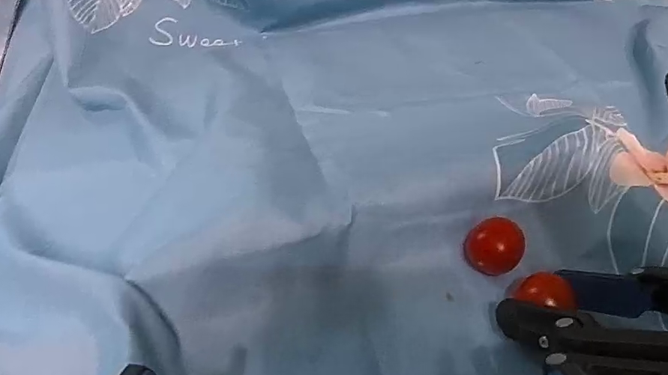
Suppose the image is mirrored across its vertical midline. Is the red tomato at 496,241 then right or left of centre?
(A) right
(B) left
B
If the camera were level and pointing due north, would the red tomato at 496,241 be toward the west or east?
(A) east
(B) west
A
